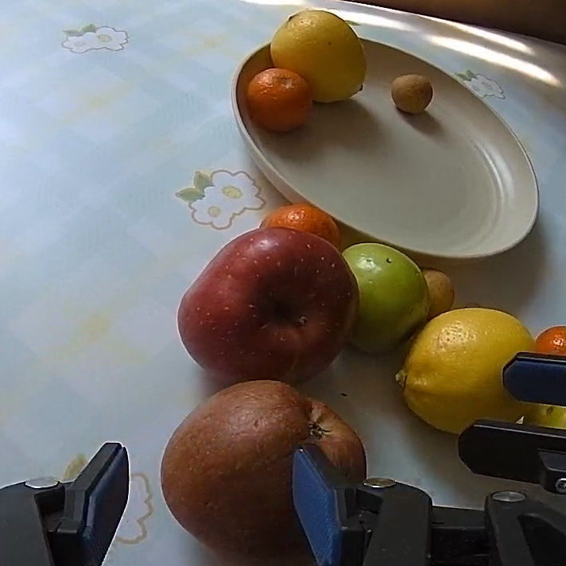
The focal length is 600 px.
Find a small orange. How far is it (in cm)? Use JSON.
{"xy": [281, 99], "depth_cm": 31.4}
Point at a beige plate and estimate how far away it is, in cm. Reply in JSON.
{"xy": [444, 179], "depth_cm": 34.2}
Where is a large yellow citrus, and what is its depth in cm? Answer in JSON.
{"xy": [453, 369], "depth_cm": 22.3}
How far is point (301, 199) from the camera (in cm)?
28.4
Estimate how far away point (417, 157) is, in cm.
34.9
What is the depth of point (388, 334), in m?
0.24
